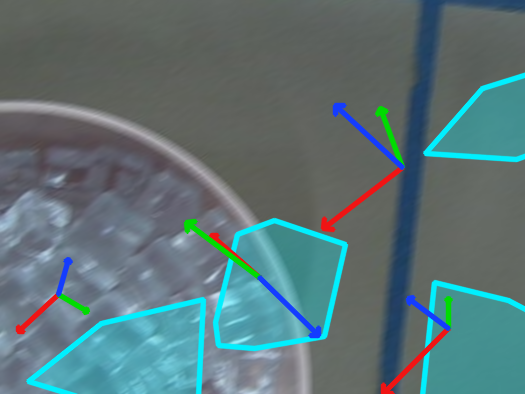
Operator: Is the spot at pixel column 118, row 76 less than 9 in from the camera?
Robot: no
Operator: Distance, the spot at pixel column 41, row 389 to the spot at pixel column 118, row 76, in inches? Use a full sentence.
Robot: A string stretched from the spot at pixel column 41, row 389 to the spot at pixel column 118, row 76 would measure 5.8 in.
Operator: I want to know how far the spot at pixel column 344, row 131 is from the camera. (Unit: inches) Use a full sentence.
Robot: The scene depth at the spot at pixel column 344, row 131 is 13.8 in.
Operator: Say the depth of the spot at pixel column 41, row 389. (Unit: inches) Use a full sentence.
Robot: Relative to the camera, the spot at pixel column 41, row 389 sits at a depth of 12.1 in.
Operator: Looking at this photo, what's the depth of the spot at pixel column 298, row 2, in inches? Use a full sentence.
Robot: The estimated depth of the spot at pixel column 298, row 2 from the camera is 13.7 in.
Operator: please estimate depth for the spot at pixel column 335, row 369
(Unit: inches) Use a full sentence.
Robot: The range from the camera to the spot at pixel column 335, row 369 is 14.0 in.
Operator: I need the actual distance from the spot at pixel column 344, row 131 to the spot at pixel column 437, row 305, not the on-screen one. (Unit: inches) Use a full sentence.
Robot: The spot at pixel column 437, row 305 lies at a distance from the spot at pixel column 344, row 131 of about 3.8 in.
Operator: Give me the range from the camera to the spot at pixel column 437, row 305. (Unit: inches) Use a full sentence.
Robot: From the lens, the spot at pixel column 437, row 305 is about 13.8 in away.
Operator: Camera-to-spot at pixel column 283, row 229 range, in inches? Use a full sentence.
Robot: The distance from the camera to the spot at pixel column 283, row 229 is 13.9 in.
